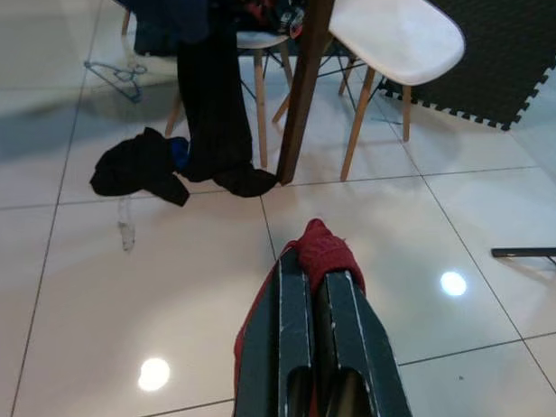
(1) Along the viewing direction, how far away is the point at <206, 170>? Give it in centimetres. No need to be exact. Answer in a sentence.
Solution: It's 109 cm away.
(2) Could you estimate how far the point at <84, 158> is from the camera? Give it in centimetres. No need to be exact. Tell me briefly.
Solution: About 113 cm.
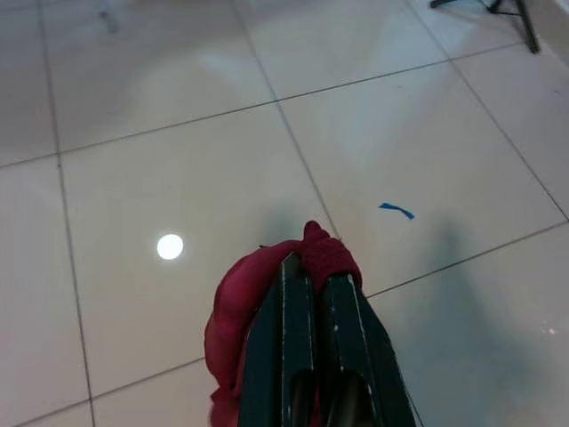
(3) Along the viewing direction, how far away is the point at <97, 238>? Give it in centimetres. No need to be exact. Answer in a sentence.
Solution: It's 84 cm away.
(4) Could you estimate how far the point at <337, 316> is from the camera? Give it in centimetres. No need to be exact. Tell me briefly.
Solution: About 7 cm.
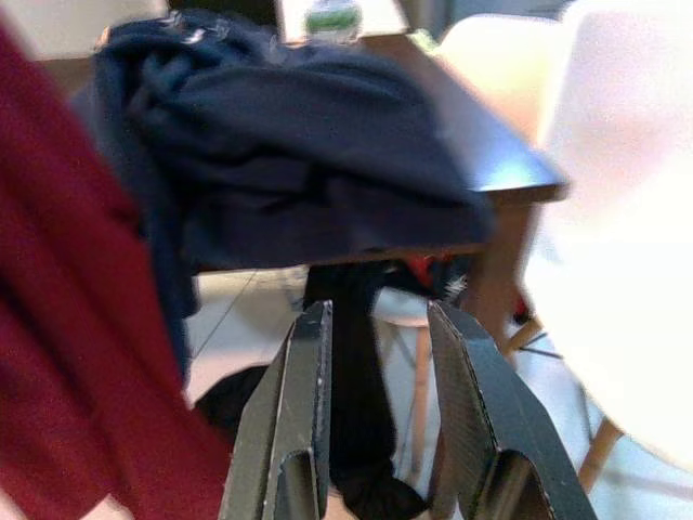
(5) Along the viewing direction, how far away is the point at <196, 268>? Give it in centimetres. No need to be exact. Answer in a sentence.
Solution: It's 32 cm away.
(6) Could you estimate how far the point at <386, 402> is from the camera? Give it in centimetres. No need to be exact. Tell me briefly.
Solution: About 81 cm.
